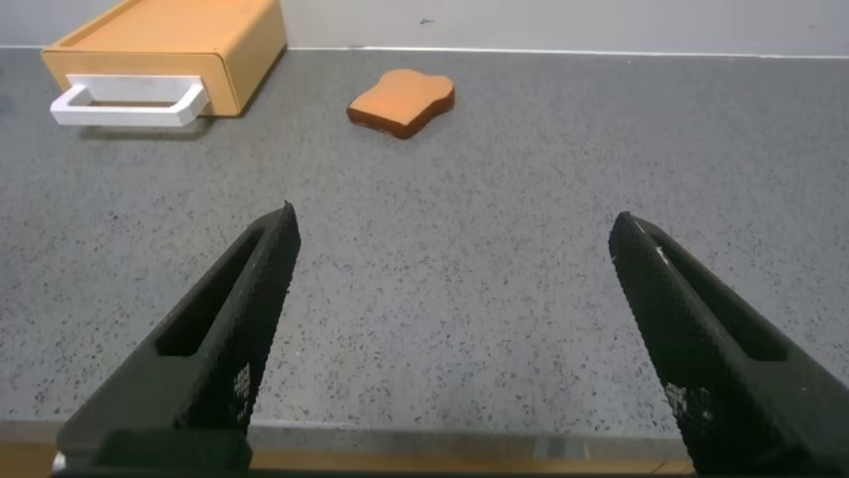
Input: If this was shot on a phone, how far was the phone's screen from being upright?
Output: approx. 45°
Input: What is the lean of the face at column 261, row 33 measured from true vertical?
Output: approx. 2°
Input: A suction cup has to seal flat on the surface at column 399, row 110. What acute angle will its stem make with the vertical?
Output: approx. 3°
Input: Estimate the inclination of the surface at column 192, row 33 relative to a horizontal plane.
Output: approx. 1°
